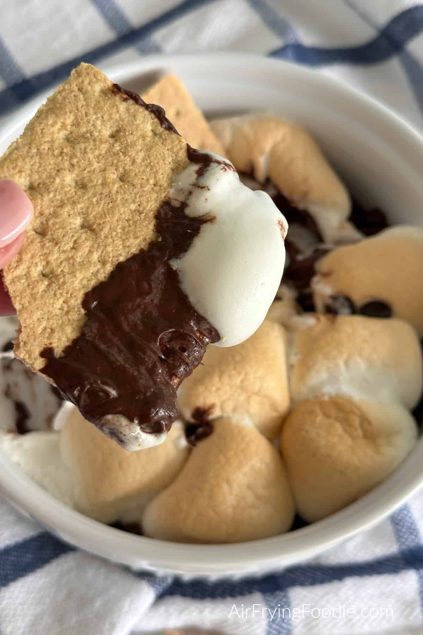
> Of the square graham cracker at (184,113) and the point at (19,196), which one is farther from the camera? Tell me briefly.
The square graham cracker at (184,113), by depth.
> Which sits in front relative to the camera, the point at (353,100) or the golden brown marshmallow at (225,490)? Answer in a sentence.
The golden brown marshmallow at (225,490) is nearer the lens.
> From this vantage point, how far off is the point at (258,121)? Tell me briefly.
Roughly 0.255 m.
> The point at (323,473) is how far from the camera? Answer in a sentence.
That's 0.213 m.
